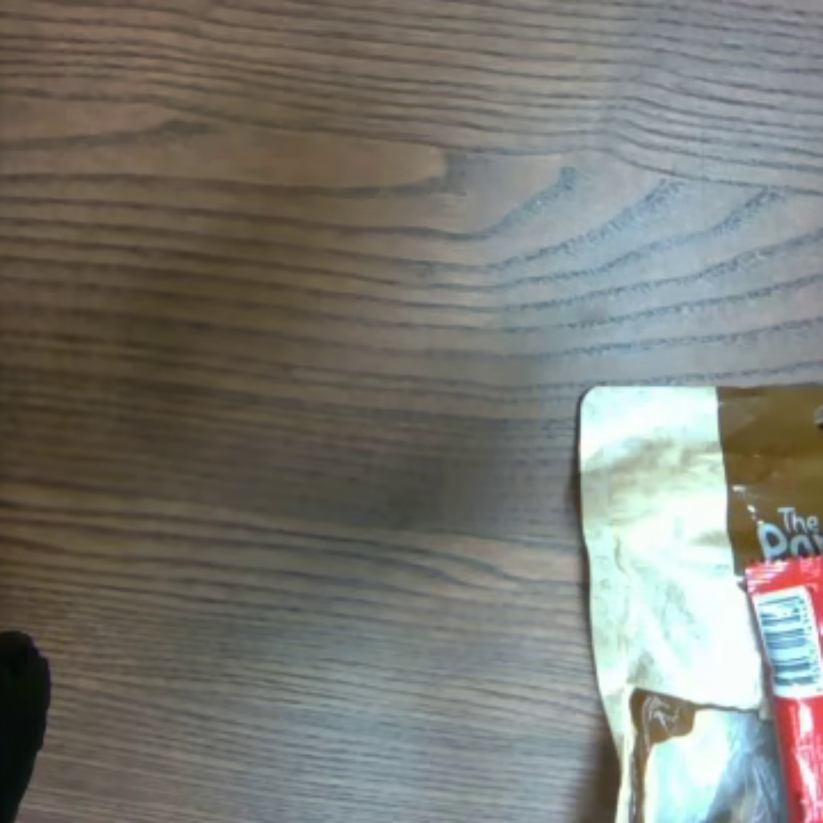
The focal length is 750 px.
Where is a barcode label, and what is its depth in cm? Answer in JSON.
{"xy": [782, 606], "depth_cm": 22.1}
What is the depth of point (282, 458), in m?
0.247
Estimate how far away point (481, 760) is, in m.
0.267
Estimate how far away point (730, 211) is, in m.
0.231
